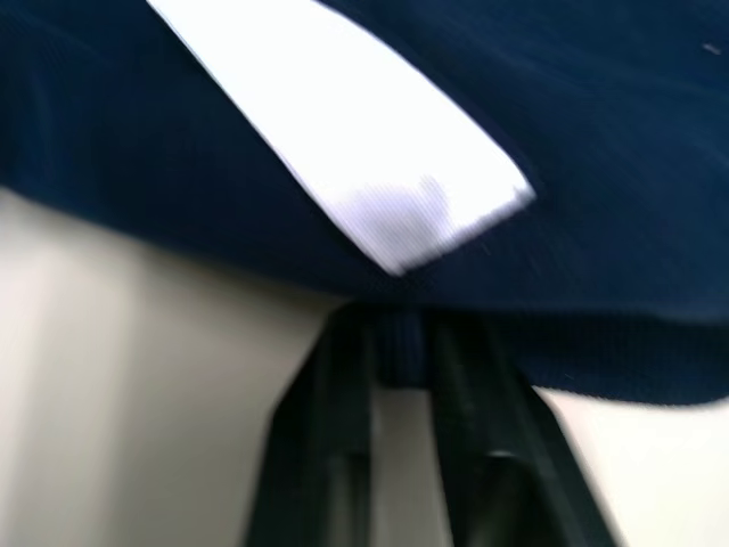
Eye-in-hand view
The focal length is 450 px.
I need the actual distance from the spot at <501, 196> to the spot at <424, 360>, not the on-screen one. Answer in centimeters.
3.0
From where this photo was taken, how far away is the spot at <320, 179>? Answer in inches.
3.0
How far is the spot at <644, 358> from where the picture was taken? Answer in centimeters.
8.1
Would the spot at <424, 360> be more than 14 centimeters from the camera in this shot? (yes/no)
no
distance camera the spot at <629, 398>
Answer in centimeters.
8.4
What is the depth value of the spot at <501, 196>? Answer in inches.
2.9
